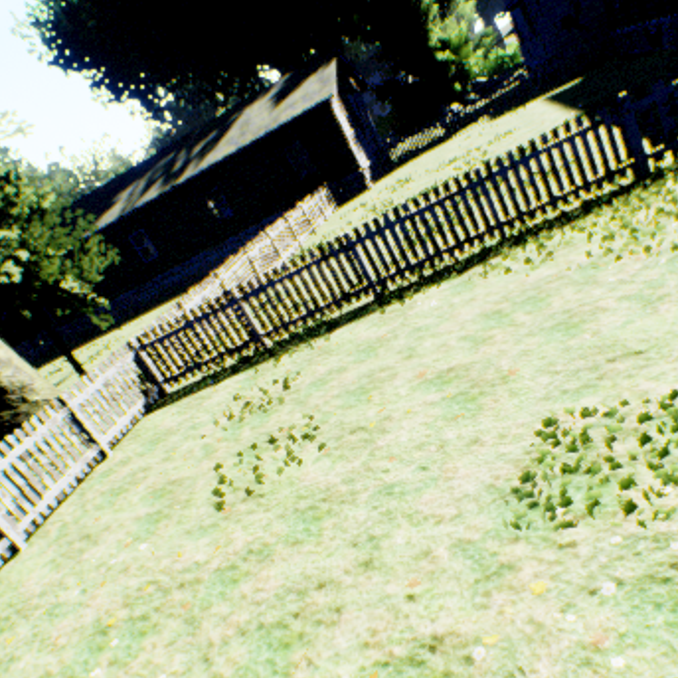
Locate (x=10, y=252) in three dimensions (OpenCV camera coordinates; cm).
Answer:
(-648, -159, 1381)

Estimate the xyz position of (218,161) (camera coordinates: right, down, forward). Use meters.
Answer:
(-5.60, -8.26, 32.88)

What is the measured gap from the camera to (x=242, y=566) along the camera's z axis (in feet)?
18.1

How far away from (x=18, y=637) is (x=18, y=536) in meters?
2.79

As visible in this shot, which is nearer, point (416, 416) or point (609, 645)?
point (609, 645)

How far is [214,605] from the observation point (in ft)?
16.9

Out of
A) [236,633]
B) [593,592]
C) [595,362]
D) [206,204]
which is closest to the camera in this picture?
[593,592]

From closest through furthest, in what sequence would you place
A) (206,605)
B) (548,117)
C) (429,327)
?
(206,605) < (429,327) < (548,117)

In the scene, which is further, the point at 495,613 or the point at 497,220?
the point at 497,220

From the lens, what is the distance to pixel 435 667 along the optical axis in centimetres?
335

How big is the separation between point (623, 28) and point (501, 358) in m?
29.0

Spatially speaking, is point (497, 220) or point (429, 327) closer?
point (429, 327)

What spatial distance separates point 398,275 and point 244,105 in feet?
93.6

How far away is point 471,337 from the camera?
7.78 metres

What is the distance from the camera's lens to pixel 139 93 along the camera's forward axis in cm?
5025

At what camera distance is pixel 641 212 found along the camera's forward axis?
882 cm

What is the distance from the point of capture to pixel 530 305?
25.4 feet

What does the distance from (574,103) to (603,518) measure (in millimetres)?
23146

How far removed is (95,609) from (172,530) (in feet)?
3.69

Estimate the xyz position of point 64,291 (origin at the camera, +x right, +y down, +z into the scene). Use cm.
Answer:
(-624, -94, 1563)

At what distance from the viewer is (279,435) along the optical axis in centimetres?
802

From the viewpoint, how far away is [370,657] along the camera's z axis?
3686mm

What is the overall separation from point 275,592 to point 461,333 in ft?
14.3
